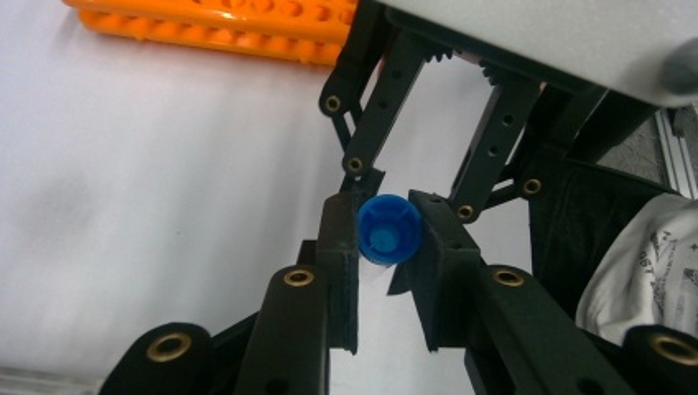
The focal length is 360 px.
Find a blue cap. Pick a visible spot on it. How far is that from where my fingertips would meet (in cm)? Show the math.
Where the fingertips would meet: pixel (379, 221), depth ≈ 11.4 cm
Blue cap: pixel (389, 229), depth ≈ 9.7 cm
Ahead = object depth - fingertip depth = 9.7 - 11.4 = -1.7 cm
Right of the fingertips ≈ 0.1 cm
Down from the fingertips ≈ 0.1 cm
Total distance = √(ahead² + right² + down²) = √((-1.7)² + 0.1² + 0.1²) = 1.7 cm
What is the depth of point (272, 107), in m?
0.293
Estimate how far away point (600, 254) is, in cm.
36.9
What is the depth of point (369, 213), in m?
0.098
